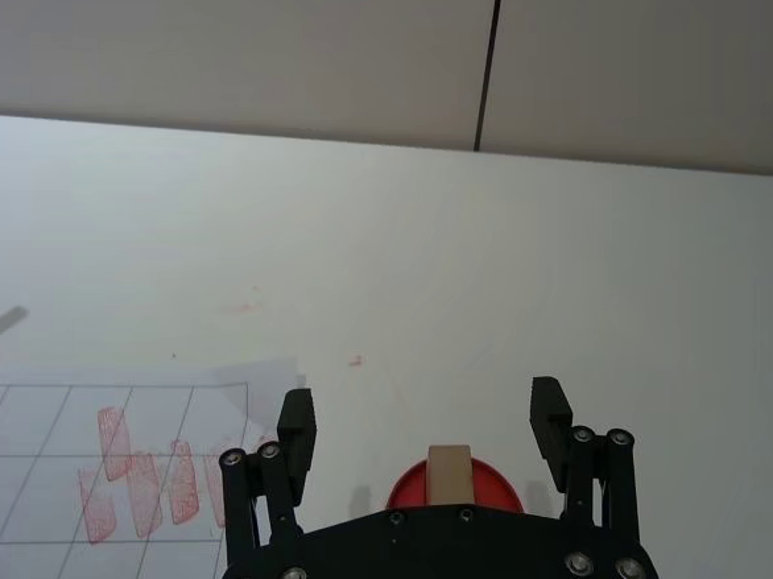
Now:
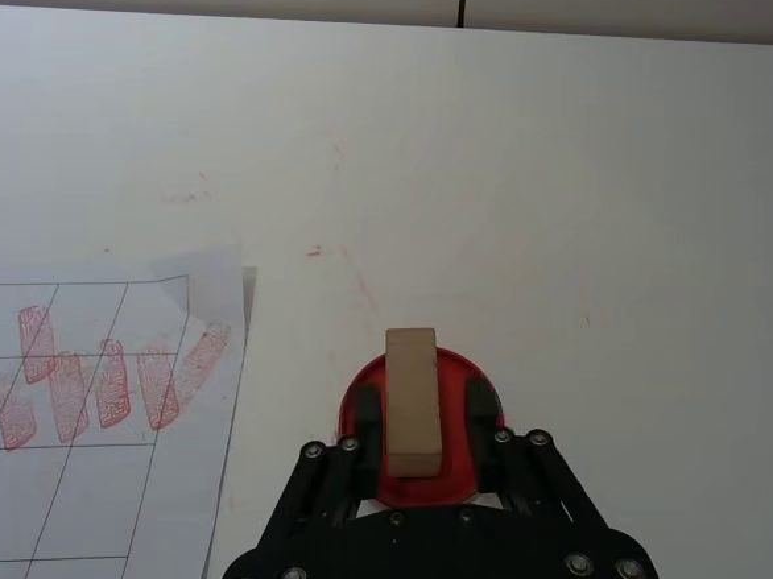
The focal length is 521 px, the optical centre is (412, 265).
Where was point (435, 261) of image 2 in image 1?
[462, 373]
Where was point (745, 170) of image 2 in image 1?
[729, 291]
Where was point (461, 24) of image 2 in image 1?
[477, 147]
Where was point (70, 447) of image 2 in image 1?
[147, 542]
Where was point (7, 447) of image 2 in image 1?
[91, 541]
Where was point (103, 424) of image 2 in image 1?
[175, 520]
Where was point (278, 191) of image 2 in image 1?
[323, 304]
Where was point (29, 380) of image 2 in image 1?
[109, 478]
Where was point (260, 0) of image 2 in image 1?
[303, 122]
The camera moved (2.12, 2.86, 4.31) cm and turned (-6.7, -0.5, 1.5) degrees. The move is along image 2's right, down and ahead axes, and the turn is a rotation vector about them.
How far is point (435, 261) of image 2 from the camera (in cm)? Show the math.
Same point in image 1: (462, 373)
Lens distortion: small
Without the rotation = (462, 373) rotated by (6.7, 0.5, -1.5) degrees = (468, 309)
Shift in y = 309 − 261 = 48 px
Pixels from centre = 309 − 265 = 44 px
Depth = (focal length × move down − pixels from centre × move ahead) / shift = (521 × 2.86 − 44 × 4.31) / 48 = (1490.06 − 189.64) / 48 = 1300.42 / 48 = 27.1 cm
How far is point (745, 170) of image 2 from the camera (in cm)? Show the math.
Same point in image 1: (729, 291)
Lens distortion: small
Without the rotation = (729, 291) rotated by (6.7, 0.5, -1.5) degrees = (736, 222)
Shift in y = 222 − 170 = 52 px
Pixels from centre = 222 − 265 = -43 px
Depth = (focal length × move down − pixels from centre × move ahead) / shift = (521 × 2.86 − (-43) × 4.31) / 52 = (1490.06 − (-185.33)) / 52 = 1675.39 / 52 = 32.2 cm
